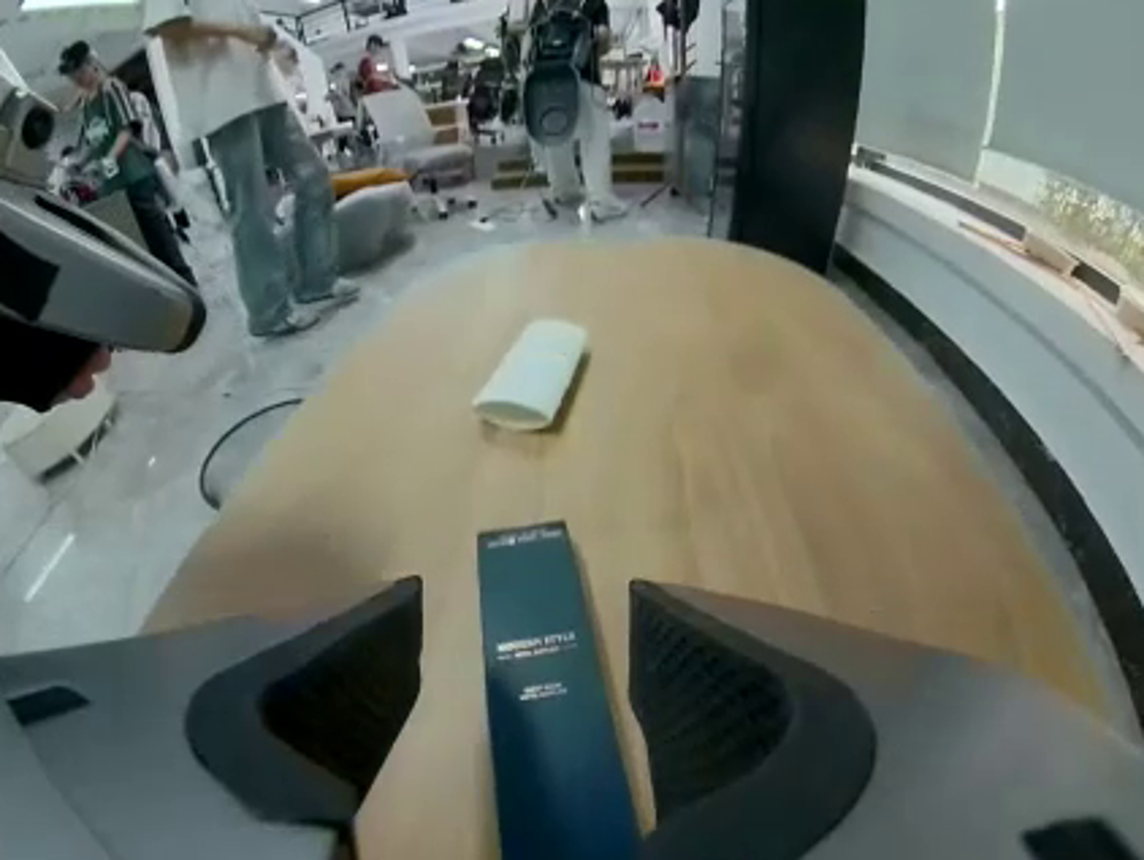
Give the pixel coordinates of a white shirt. Not visible? Then just say "not visible".
Answer:
(239, 85)
How wide does the small white roll at pixel (532, 373) measure? Round it. Not visible? Then just say "not visible".
Answer:
5 centimeters
Find the tall black cabinet. Give the pixel, then the depth in centimeters. Not visible? Then just say "not visible".
Answer:
(790, 112), 100 centimeters
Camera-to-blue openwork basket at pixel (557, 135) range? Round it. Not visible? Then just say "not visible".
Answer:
not visible
